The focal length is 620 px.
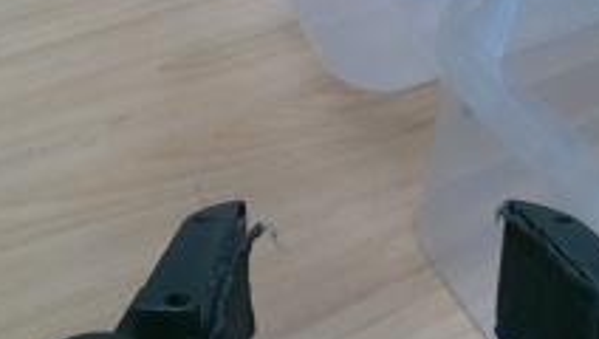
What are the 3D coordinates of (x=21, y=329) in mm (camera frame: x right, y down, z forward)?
(-103, 59, 224)

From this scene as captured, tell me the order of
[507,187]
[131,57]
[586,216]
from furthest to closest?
1. [131,57]
2. [507,187]
3. [586,216]

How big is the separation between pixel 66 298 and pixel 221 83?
0.427 ft

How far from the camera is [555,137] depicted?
145 mm

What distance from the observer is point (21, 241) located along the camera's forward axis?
0.249 m

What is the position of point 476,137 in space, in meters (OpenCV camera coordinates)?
(0.053, -0.010, 0.185)

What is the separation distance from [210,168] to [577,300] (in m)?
0.213

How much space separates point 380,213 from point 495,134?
0.295ft

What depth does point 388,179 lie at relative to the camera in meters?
0.268

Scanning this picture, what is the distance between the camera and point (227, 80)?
12.24 inches

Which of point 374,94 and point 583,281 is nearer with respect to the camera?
point 583,281

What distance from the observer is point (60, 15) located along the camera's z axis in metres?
0.347

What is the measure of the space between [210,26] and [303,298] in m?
0.173

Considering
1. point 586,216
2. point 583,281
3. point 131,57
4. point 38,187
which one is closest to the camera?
point 583,281

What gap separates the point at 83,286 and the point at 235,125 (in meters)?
0.101

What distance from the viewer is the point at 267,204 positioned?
26.1 centimetres

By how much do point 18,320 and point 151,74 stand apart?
139 millimetres

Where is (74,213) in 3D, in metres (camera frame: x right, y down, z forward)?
(-0.094, 0.019, 0.259)

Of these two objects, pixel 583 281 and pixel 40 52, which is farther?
pixel 40 52

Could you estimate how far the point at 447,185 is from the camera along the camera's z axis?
213 mm

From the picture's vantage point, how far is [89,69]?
12.51 inches

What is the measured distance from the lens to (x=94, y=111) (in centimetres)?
29.8

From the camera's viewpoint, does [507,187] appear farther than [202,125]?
No
